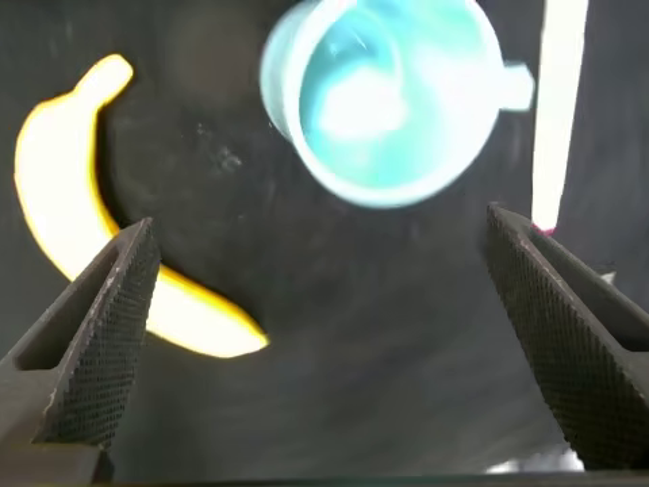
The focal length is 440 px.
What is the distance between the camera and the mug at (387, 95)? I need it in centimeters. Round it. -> I'd say 23 centimeters.
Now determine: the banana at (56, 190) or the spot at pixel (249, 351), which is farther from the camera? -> That would be the spot at pixel (249, 351).
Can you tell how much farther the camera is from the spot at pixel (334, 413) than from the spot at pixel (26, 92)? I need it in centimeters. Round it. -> Roughly 15 centimeters farther from the camera.
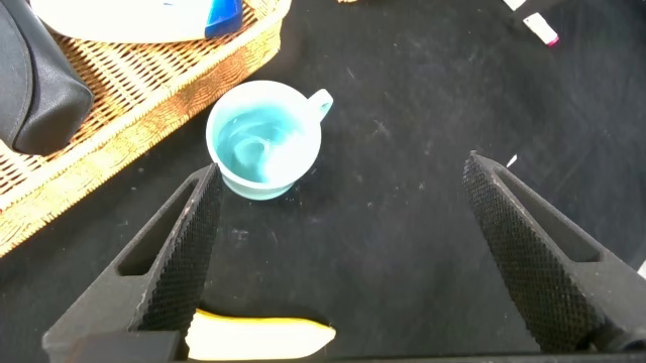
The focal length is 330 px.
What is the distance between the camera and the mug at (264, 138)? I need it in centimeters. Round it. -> I'd say 31 centimeters.
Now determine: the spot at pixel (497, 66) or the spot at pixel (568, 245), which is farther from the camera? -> That would be the spot at pixel (497, 66).
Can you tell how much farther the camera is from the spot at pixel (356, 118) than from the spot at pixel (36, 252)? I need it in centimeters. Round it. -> Roughly 9 centimeters farther from the camera.
